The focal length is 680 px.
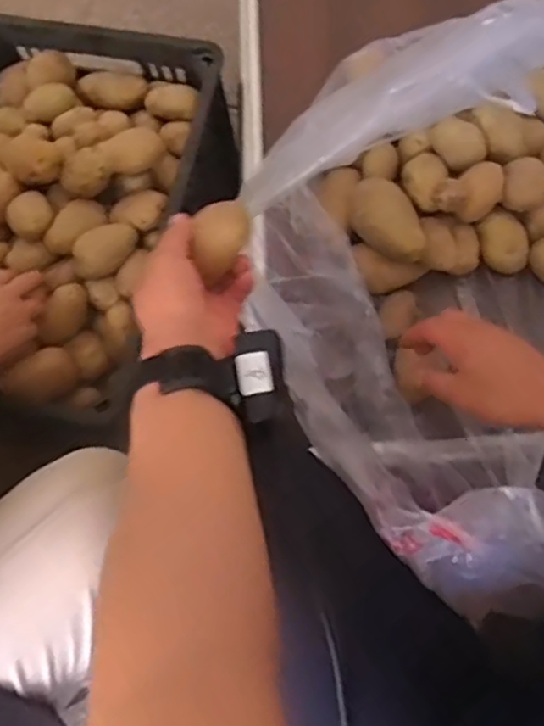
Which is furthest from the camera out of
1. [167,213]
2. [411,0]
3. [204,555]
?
[411,0]

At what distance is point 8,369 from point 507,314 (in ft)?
1.723

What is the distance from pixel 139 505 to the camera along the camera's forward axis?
1.283ft

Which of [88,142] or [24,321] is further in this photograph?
[88,142]

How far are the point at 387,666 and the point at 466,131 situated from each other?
0.514 m

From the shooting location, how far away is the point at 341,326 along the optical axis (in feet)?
2.210

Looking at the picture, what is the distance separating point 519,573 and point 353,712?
0.499 ft

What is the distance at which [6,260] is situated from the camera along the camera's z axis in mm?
789

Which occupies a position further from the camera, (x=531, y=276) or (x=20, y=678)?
(x=531, y=276)

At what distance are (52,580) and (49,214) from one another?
418mm

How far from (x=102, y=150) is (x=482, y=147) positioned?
425 mm

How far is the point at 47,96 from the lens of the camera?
0.841 metres

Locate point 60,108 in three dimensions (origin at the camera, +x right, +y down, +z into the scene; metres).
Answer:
(-0.269, -0.327, 0.850)

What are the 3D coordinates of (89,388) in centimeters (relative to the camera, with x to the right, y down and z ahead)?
(-20.5, 2.3, 79.5)

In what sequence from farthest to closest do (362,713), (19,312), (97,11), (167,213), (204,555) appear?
(97,11), (167,213), (19,312), (362,713), (204,555)

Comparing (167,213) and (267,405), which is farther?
(167,213)

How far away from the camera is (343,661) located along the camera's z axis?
17.93 inches

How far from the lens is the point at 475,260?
2.317ft

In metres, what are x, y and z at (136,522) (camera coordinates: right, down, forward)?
(-0.071, 0.082, 0.385)

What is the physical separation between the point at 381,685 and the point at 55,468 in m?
0.291

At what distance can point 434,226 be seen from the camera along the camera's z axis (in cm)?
67.4

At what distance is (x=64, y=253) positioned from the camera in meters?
0.779

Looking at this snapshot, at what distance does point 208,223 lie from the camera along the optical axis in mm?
566
